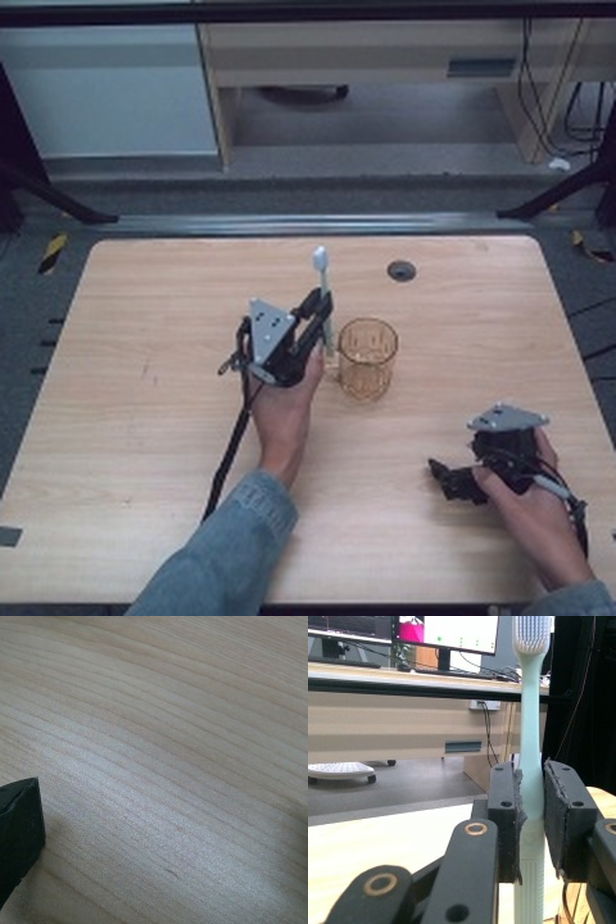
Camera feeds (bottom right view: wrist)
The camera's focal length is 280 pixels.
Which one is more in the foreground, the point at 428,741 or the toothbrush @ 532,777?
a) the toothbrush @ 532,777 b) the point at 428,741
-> a) the toothbrush @ 532,777
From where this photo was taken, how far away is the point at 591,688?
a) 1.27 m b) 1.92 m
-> a) 1.27 m
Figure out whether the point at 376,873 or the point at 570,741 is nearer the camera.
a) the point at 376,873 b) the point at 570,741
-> a) the point at 376,873
